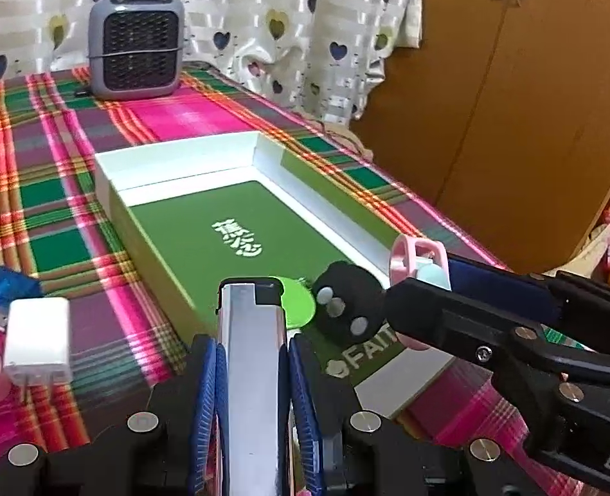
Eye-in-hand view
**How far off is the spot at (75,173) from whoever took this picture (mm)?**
284 millimeters.

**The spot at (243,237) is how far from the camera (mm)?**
267 millimeters.

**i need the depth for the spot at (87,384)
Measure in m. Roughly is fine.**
0.16 meters.

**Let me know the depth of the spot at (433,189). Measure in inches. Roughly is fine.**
41 inches.

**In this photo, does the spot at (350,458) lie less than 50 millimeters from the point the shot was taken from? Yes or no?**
No.

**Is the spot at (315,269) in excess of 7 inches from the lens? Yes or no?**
Yes.

